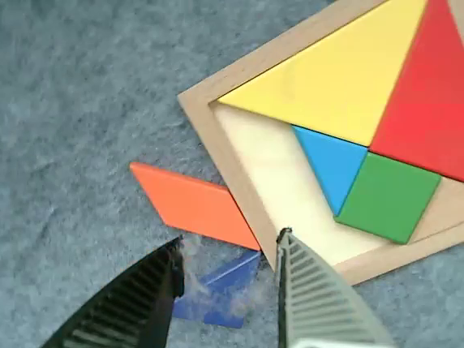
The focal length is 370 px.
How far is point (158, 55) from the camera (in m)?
0.163
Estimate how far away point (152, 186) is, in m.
0.172
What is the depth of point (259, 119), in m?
0.166
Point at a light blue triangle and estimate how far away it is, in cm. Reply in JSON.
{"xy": [335, 158], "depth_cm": 16.2}
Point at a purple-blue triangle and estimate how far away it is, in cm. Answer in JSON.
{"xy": [208, 306], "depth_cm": 18.9}
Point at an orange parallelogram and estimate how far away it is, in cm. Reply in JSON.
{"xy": [191, 204], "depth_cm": 17.3}
